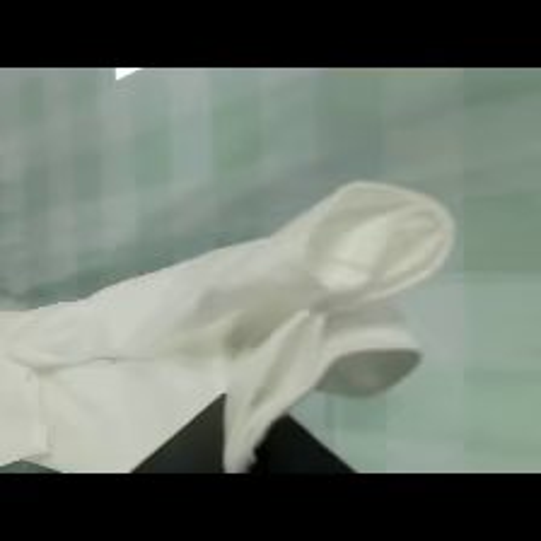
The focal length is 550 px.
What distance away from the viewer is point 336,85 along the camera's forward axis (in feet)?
0.937

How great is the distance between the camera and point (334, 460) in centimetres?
13.9

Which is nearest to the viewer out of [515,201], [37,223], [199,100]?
[515,201]

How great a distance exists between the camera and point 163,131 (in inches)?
15.01

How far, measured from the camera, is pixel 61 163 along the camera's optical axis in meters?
0.466

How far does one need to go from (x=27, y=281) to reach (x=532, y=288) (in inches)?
16.34

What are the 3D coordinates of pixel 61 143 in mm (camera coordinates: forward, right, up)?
(466, -146, 133)

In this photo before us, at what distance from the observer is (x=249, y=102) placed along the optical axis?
326mm

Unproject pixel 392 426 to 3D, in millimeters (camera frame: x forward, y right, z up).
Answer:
(280, 79, -63)

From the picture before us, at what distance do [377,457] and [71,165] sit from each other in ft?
1.087

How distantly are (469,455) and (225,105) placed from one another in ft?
0.779

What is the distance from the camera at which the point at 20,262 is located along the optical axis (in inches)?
20.24

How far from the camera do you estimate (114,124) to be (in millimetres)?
417

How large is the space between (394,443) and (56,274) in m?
0.319

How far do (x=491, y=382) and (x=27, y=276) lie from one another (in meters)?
0.402

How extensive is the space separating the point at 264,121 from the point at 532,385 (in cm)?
19.6

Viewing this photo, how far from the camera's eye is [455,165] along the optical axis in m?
0.249

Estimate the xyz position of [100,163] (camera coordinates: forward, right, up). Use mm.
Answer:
(430, -105, 108)

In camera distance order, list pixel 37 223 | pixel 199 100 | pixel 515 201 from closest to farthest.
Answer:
pixel 515 201 < pixel 199 100 < pixel 37 223

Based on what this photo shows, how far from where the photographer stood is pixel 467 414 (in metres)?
0.256

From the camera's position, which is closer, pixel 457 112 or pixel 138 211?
pixel 457 112

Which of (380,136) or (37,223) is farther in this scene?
(37,223)

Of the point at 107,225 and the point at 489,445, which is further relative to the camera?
the point at 107,225
